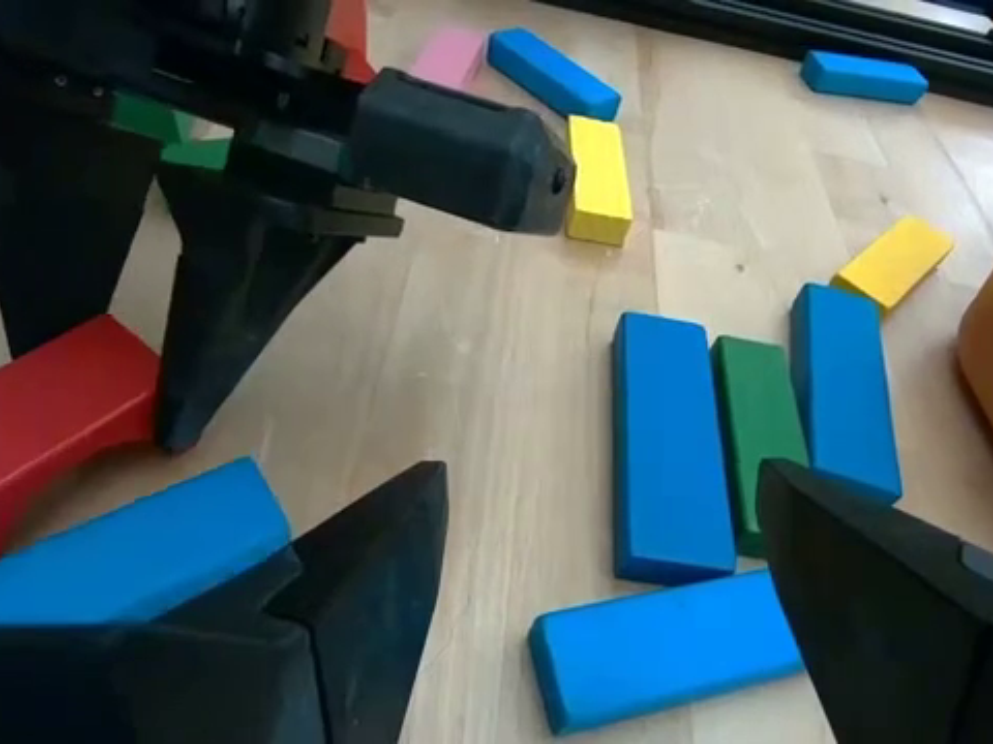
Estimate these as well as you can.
[request] Is a leftward sweep from the image centre the one that risks meeting the long blue block near (671,492)?
[reply] no
[request] Seen from the wrist camera, if the pink block near (445,65) were carried over to a box held by the gripper, which way would the pink block near (445,65) move, right or left?
[reply] right
[request] From the camera's perspective, is 'to the left of the pink block near (445,65)' a wrong description of where the long blue block near (671,492) is?
[reply] yes
[request] By the rule that equal-sized things look smaller with distance, which of two equal-sized objects at these positions would seem largest, the pink block near (445,65) or the long blue block near (671,492)?
[reply] the long blue block
